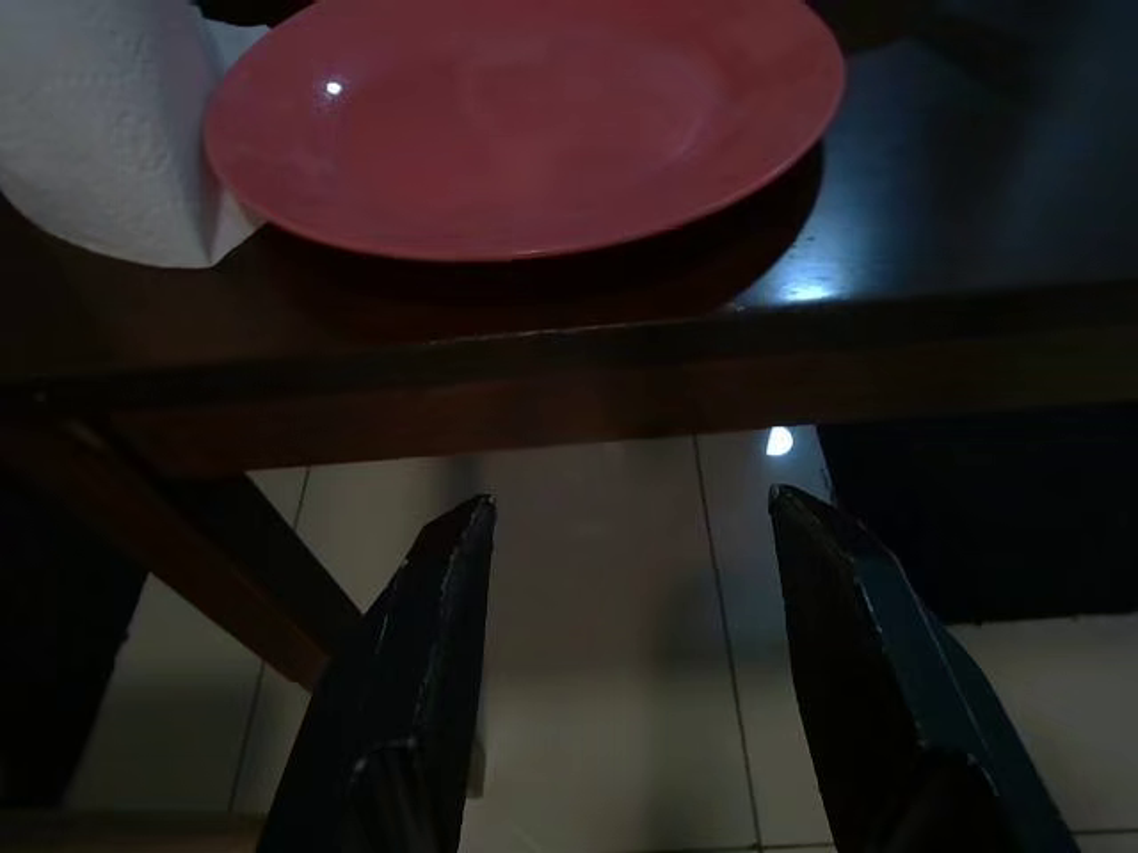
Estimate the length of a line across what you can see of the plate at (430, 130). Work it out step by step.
Physical size ≈ 19.0 cm
Edge pixels: (205, 130), (822, 130)
Size in the image = 822 - 205 = 617 px
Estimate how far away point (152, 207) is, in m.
0.223
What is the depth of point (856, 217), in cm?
21.7
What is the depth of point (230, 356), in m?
0.211
